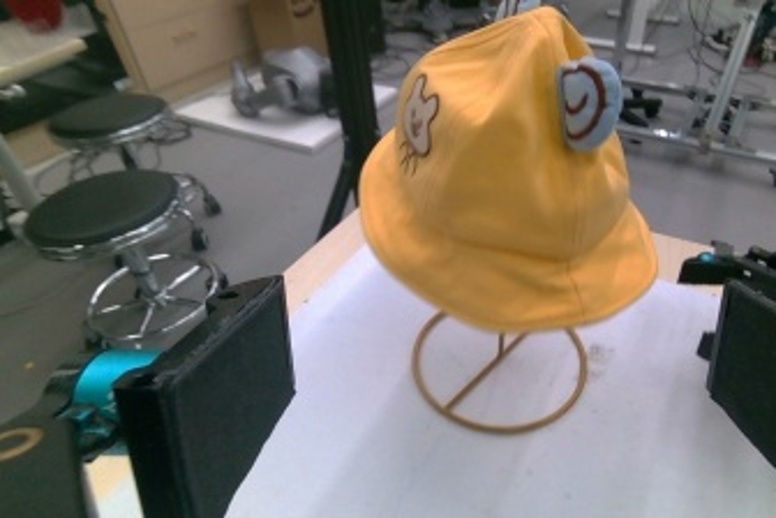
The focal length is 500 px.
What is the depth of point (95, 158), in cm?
214.2
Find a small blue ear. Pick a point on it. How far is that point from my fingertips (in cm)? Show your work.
Where the fingertips would meet: pixel (493, 310), depth ~ 11.4 cm
Small blue ear: pixel (587, 79), depth ~ 23.2 cm
Ahead = object depth - fingertip depth = 23.2 - 11.4 = 11.8 cm
Right of the fingertips ~ 5.4 cm
Down from the fingertips ~ -9.9 cm
Straight-line distance = sqrt(ahead**2 + right**2 + down**2) = sqrt(11.8**2 + 5.4**2 + (-9.9)**2) = 16.3 cm
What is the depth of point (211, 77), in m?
2.742
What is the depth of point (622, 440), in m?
0.401
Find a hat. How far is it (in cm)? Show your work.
Pixel: (502, 223)
Edge pixels: (466, 36), (528, 330)
Apparent size = sqrt((528 - 466)**2 + (330 - 36)**2) = 300 px
Actual size ~ 17.1 cm
Depth = focal length * actual size / apparent size = 500 * 17.1 / 300 = 28.5 cm
